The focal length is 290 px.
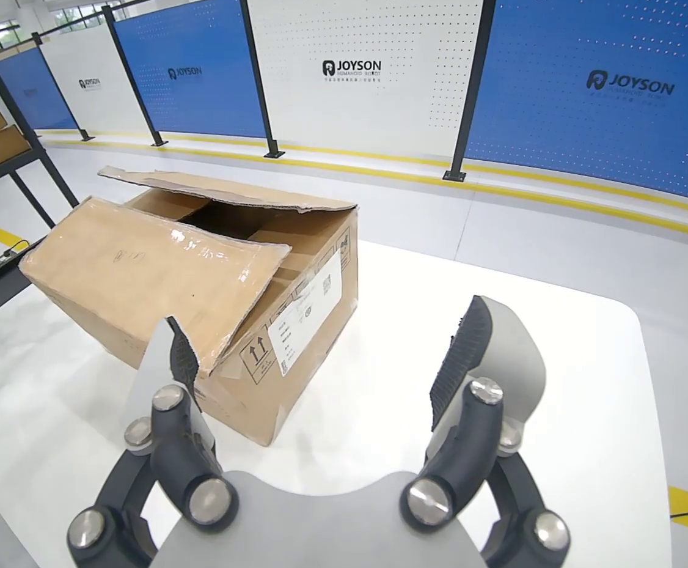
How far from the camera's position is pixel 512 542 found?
0.065 metres

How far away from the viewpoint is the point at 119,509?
0.213 ft

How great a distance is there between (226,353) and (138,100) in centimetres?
350.6

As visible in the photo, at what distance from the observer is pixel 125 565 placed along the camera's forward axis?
55mm

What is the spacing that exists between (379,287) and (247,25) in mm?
2430

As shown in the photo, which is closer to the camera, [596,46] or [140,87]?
[596,46]

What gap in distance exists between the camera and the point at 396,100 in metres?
1.913

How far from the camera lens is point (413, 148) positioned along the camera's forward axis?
6.882ft

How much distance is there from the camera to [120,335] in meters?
0.246

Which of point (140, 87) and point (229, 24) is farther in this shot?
point (140, 87)

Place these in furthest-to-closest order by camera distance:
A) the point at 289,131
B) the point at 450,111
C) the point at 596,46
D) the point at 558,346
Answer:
the point at 289,131 → the point at 450,111 → the point at 596,46 → the point at 558,346

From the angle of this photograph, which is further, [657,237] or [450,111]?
[450,111]

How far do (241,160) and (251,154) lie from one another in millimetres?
108

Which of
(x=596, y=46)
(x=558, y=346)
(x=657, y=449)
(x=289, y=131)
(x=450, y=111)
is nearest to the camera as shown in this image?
(x=657, y=449)

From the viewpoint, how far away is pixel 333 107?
6.946 ft

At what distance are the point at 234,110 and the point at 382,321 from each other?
267.8 cm

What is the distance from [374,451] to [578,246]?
63.52 inches

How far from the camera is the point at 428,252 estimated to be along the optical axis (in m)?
1.452

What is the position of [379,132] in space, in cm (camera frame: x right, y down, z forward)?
(25.9, -108.5, 211.7)

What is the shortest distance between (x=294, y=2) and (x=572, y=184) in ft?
6.763

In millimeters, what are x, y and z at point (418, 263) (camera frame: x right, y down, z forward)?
(122, -31, 489)

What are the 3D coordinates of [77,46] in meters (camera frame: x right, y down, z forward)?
(-2.430, -2.164, 2.390)

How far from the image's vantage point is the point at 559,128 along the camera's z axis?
64.25 inches
